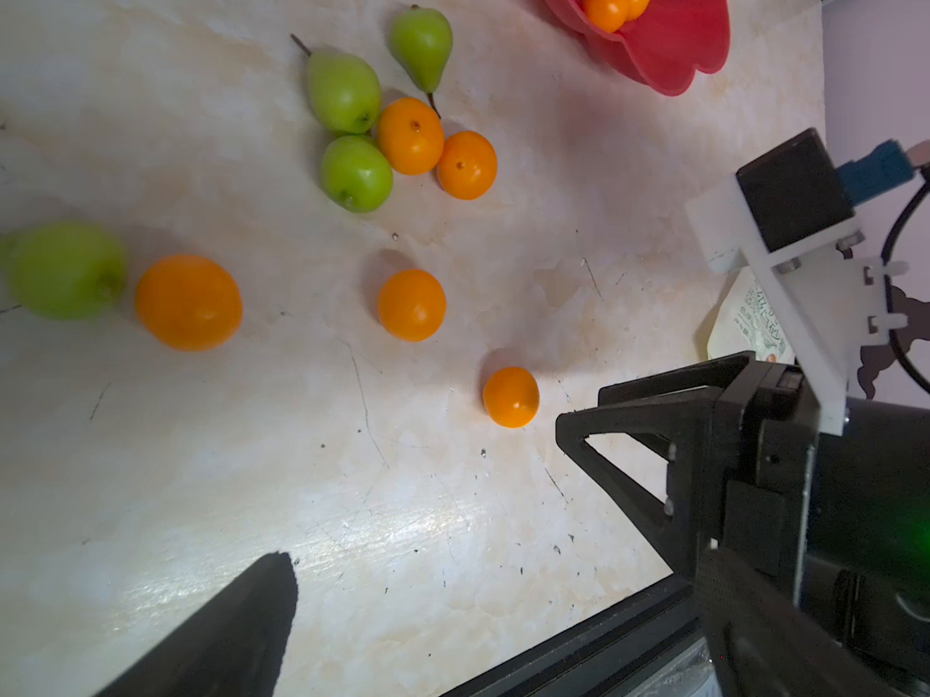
- Shifting my gaze from the flat cream printed pouch to the orange located at [509, 396] in this shot, do my eyes move right or left?
- Left
- Sideways bump of the flat cream printed pouch with the gripper: trailing edge is right or left, camera view?
- Left
- Does the orange located at [509, 396] fail to be nearer the camera than the flat cream printed pouch?
- No
- Suppose you list the objects from nearest to farthest relative to the camera. Is the orange located at [509, 396] listed earlier than the flat cream printed pouch?
- Yes
